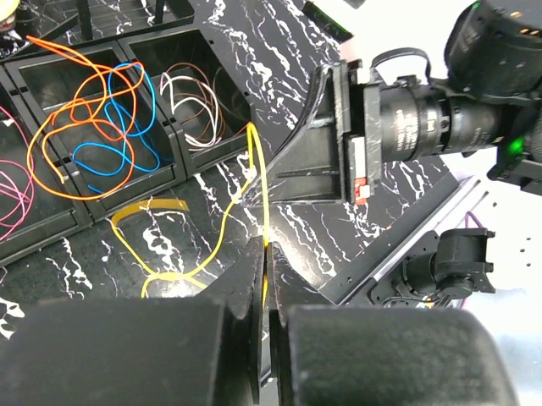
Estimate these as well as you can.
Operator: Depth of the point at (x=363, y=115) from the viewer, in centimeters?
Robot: 22 cm
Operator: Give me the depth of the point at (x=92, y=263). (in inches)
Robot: 15 in
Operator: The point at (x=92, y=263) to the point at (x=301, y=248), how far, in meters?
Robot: 0.28 m
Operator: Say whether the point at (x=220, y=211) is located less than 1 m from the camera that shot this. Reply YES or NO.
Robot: YES
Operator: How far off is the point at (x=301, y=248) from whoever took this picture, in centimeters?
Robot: 49 cm
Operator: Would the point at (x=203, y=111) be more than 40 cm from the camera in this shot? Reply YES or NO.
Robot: YES
